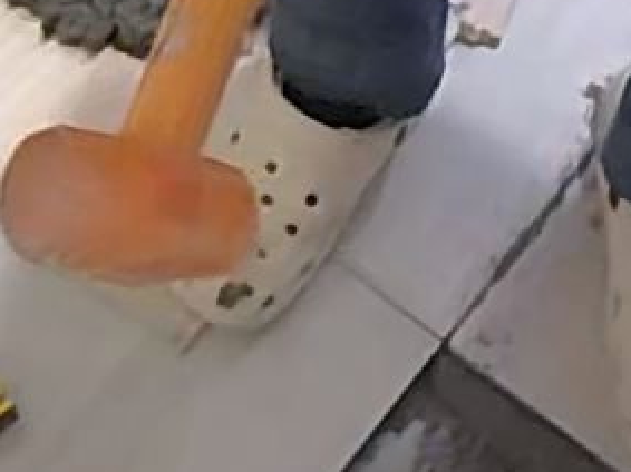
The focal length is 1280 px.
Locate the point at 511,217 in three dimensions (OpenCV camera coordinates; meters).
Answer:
(0.134, -0.014, 0.897)

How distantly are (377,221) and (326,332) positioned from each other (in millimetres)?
90

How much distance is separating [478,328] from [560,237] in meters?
0.090

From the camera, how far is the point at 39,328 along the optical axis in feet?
2.641

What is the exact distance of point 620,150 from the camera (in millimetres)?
817

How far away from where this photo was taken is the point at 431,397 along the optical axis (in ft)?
2.742

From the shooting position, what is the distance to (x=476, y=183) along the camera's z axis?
0.905m

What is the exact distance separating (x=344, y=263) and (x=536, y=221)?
0.459ft

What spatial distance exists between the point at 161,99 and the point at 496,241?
486 millimetres

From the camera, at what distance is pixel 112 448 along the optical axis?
78.2 centimetres

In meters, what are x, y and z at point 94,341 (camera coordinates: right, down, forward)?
(-0.139, 0.067, 0.804)

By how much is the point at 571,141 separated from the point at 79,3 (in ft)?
1.197

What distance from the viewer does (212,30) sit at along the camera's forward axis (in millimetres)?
437

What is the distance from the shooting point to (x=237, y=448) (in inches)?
31.59

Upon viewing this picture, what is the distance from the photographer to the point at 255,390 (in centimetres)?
81.5

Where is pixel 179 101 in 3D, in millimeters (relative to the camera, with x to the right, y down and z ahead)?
(-47, -47, 438)

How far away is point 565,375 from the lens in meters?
0.846
